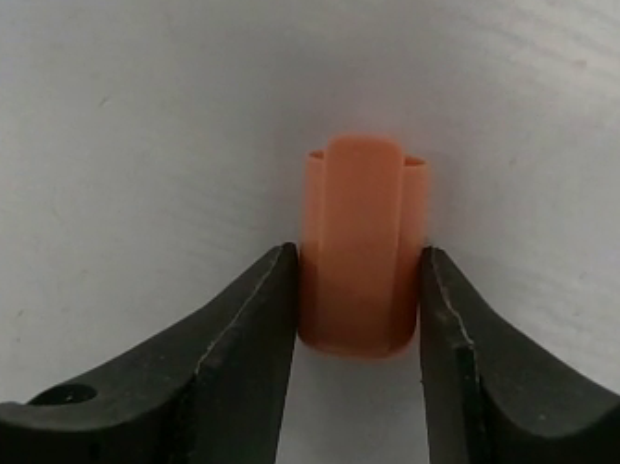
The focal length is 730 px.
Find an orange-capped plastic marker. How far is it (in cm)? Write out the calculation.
Location: (363, 185)
Opposite edges: (357, 355), (369, 135)
Apparent size = √((369 - 357)² + (355 - 135)²) = 220 px
Physical size ≈ 4.3 cm
Distance from the camera = focal length × physical size / apparent size = 730 × 4.3 / 220 = 14.3 cm
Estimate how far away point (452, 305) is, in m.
0.110
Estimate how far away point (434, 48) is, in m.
0.141
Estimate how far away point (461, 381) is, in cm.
8.1
